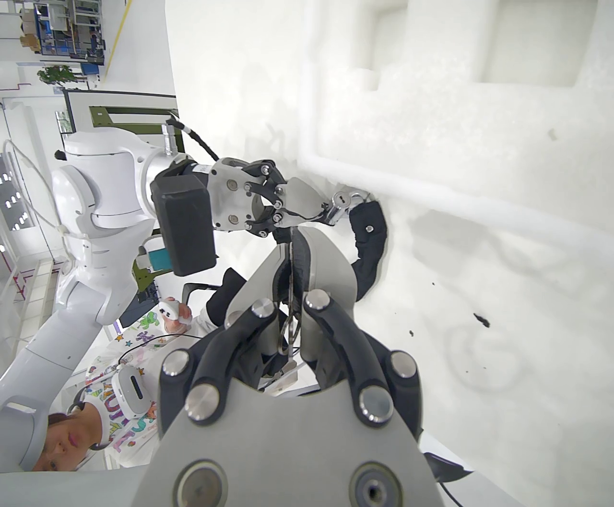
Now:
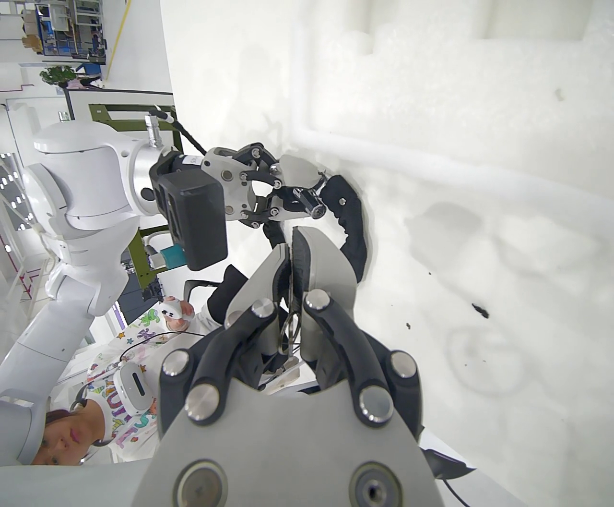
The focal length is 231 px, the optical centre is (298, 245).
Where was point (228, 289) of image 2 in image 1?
[227, 292]
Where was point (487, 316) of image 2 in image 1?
[488, 325]
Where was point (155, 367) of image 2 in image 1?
[153, 370]
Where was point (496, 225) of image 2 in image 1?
[498, 240]
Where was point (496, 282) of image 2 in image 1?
[497, 293]
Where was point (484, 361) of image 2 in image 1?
[485, 368]
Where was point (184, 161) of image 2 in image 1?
[194, 169]
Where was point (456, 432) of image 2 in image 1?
[457, 436]
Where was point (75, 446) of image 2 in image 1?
[73, 450]
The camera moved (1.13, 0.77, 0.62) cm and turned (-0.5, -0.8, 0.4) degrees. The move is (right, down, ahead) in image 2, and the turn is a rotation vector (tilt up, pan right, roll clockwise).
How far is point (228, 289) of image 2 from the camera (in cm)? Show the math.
Same point in image 1: (227, 292)
Lens distortion: small
Without the rotation = (227, 292) rotated by (0.5, 0.8, -0.4) degrees = (231, 290)
Parallax in x = 231 − 228 = 3 px, too small to triangulate
Depth by eye ≈ 85.3 cm
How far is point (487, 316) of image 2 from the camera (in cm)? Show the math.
Same point in image 1: (488, 325)
Lens distortion: too large to triangulate
Depth by eye ≈ 17.6 cm
